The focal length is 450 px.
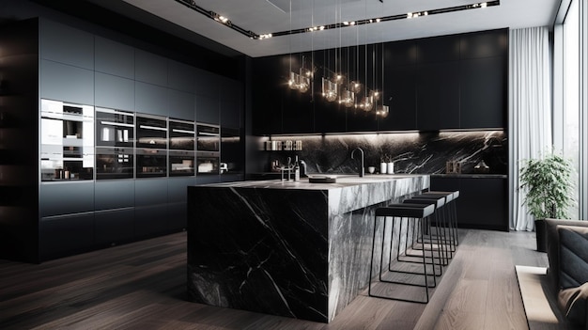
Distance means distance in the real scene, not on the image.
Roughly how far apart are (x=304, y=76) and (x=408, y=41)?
11.8 feet

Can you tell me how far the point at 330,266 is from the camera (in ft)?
10.3

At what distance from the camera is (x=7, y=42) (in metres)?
5.05

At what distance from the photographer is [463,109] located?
724 centimetres

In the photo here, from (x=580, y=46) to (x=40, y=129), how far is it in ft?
19.4

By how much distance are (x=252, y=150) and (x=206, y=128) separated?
57.6 inches

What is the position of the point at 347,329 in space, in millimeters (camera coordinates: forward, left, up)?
(2934, -347, -1074)

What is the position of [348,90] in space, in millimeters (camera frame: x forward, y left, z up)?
(5598, -685, 925)

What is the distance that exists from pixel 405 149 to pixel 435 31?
2.03 meters

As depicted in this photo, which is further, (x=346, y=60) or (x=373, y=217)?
(x=346, y=60)

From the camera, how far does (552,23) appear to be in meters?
6.80

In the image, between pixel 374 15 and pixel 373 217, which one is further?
pixel 374 15

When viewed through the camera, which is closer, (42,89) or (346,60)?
(42,89)

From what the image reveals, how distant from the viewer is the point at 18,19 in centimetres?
525

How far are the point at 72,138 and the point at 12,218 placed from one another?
1.08 meters

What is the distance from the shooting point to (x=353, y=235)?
3.70 metres

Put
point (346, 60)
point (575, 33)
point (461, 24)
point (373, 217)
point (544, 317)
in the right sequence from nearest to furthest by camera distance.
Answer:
point (544, 317) → point (373, 217) → point (575, 33) → point (461, 24) → point (346, 60)

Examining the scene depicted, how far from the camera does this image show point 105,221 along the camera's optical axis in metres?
5.58

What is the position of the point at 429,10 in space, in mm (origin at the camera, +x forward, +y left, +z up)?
(6238, -1885, 2140)

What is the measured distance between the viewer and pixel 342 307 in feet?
11.0

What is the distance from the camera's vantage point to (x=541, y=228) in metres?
5.47

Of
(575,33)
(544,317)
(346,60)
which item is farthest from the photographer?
(346,60)

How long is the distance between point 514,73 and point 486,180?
5.88 feet
